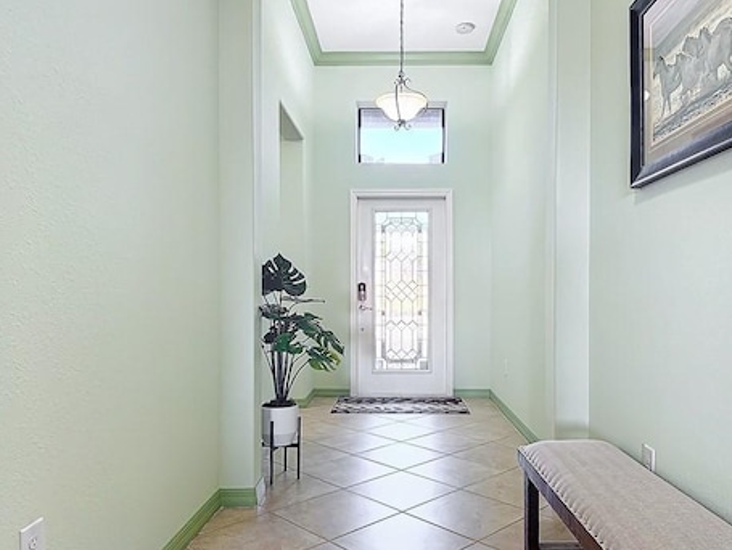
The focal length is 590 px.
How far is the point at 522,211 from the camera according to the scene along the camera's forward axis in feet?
13.4

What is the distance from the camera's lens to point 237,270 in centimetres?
279

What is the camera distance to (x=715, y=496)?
5.14 feet

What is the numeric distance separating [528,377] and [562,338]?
1326 millimetres

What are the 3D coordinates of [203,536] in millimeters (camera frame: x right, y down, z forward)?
(-670, 1085, 2469)

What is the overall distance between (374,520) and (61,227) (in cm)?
183

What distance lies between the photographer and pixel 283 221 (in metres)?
5.16

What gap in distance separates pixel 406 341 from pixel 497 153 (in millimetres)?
1946

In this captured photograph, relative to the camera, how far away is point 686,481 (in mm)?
1730

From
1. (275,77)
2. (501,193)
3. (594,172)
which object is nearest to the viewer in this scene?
(594,172)

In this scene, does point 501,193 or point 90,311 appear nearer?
point 90,311

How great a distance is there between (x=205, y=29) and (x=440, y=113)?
3386 millimetres

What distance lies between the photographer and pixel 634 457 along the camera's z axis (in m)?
2.11

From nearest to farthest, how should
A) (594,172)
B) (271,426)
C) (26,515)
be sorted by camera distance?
(26,515)
(594,172)
(271,426)

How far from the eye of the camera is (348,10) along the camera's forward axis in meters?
4.61

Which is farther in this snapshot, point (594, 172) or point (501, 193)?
point (501, 193)

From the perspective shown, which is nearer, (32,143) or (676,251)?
(32,143)

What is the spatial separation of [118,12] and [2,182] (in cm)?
79

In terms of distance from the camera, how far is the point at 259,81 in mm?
2943

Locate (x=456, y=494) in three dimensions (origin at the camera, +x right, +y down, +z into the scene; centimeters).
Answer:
(46, 110, 292)

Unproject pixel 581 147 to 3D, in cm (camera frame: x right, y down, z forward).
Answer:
(100, -59, 267)

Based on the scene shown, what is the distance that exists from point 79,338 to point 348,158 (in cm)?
427

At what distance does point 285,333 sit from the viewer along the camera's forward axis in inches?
128
